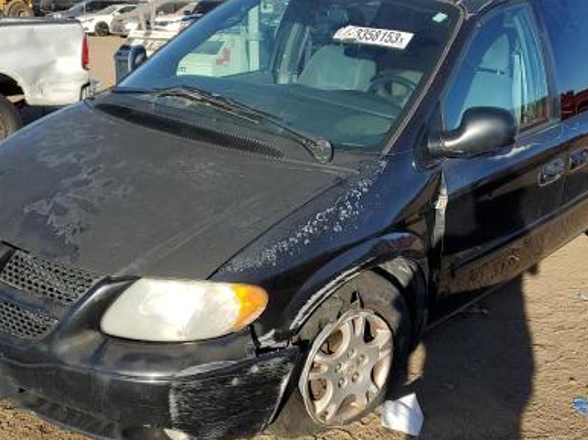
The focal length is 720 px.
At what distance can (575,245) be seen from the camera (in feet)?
17.3

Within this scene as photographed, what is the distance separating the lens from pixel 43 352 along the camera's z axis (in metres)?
2.33

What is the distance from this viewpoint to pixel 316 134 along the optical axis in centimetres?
294

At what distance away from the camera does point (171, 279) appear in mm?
2292

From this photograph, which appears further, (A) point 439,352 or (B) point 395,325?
(A) point 439,352

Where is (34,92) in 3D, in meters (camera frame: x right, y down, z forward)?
(-2.48, -1.23, 6.90)

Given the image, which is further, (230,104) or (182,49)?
(182,49)

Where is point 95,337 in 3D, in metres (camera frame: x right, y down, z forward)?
(-0.63, 0.37, 2.31)

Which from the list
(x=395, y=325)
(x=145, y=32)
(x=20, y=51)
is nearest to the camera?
(x=395, y=325)

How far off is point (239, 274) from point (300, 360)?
0.43 metres

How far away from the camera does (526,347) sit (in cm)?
372

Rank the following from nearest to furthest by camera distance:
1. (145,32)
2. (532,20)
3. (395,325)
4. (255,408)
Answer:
(255,408)
(395,325)
(532,20)
(145,32)

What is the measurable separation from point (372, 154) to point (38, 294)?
132cm

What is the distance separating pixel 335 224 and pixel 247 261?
38 cm

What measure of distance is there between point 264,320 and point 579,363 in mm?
2020

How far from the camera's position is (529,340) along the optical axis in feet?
12.5

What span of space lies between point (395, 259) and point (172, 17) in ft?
67.8

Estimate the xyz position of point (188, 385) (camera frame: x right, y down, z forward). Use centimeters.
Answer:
(-33, 51, 226)

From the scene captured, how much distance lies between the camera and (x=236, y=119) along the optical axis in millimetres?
3062

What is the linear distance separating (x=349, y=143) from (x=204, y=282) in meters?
0.93

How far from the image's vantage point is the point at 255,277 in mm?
2318

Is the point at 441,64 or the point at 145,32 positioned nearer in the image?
the point at 441,64

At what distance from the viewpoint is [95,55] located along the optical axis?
19410 mm
